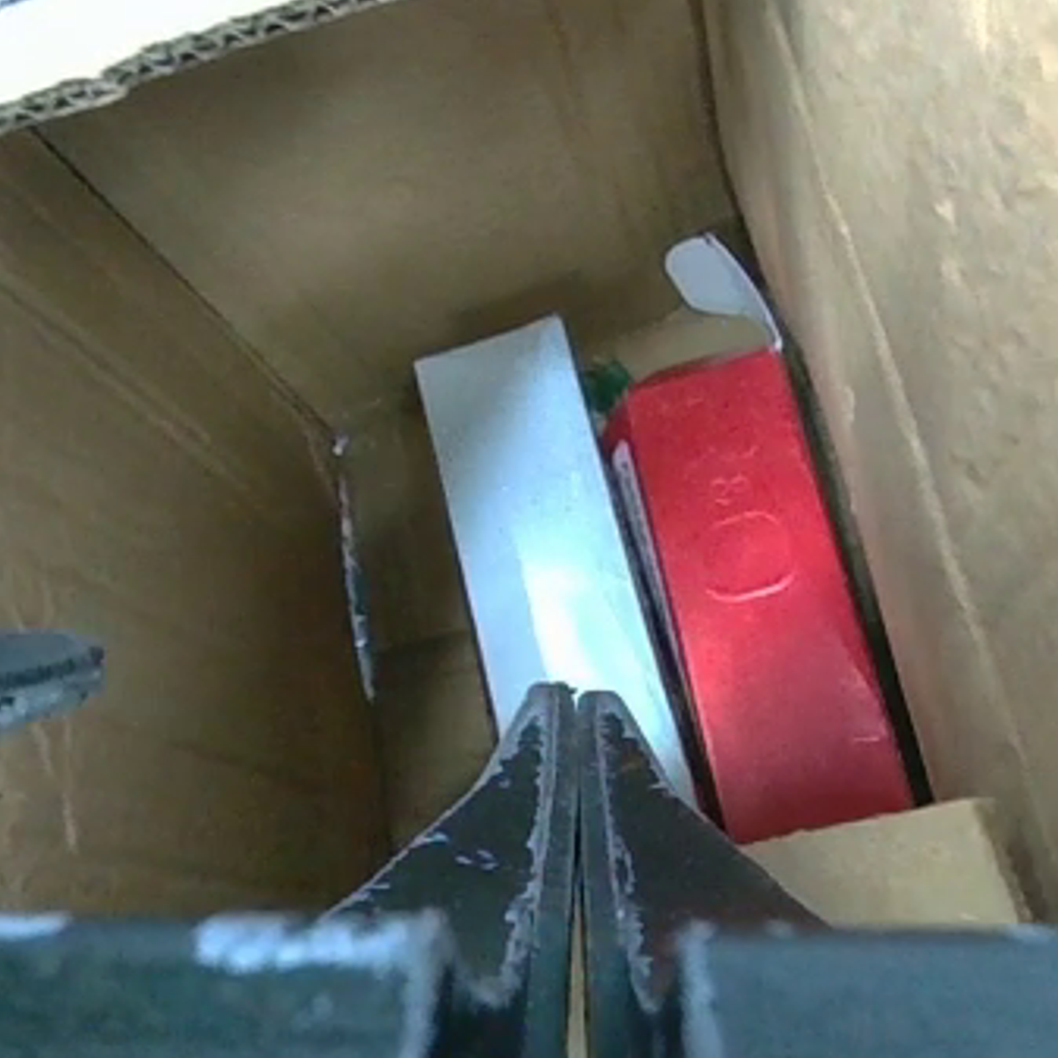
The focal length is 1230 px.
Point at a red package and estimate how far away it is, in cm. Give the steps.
Pixel: (707, 444)
Opposite edges: (667, 625), (842, 573)
Apparent size = √((842 − 667)² + (625 − 573)²) = 183 px
Actual size ≈ 4.1 cm
Depth = focal length × actual size ÷ apparent size = 1230 × 4.1 ÷ 183 = 27.6 cm
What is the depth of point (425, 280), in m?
0.320
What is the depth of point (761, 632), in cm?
27.5
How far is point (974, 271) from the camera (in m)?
0.124
